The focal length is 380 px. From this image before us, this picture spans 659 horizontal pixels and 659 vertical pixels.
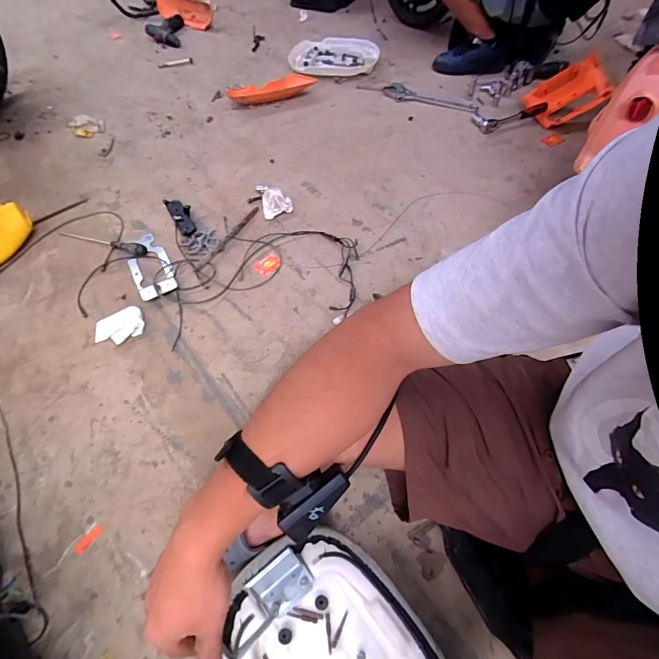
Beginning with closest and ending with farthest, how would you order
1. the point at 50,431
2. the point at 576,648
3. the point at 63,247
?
the point at 576,648
the point at 50,431
the point at 63,247

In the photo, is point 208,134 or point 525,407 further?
point 208,134

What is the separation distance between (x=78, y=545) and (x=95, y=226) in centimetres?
83.6

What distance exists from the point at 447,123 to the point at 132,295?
3.881ft

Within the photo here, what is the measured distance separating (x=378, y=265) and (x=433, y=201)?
31.0cm

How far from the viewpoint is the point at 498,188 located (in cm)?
116.2

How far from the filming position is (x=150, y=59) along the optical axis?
5.387 feet

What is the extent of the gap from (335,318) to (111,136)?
3.685 ft

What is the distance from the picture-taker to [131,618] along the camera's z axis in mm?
636

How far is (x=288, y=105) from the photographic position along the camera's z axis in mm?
1447

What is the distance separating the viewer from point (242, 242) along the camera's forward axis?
3.460 feet

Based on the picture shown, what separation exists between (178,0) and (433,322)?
233.2 centimetres

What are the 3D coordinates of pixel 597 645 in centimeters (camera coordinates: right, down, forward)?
(24.0, 28.3, 33.9)

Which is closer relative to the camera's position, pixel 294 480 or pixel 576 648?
pixel 294 480

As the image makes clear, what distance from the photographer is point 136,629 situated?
627 mm

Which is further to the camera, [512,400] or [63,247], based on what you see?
[63,247]

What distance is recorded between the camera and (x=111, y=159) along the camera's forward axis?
4.164 feet

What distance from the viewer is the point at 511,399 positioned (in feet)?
1.283

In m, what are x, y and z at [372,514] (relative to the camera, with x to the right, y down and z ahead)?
(0.079, 0.341, 0.698)

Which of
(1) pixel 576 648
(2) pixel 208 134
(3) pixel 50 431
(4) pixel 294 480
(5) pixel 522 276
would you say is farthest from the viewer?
(2) pixel 208 134

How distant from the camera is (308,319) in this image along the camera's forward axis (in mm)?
928

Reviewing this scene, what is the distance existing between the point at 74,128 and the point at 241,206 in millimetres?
782

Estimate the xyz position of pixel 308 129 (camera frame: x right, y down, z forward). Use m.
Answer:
(-0.075, -0.711, 1.357)
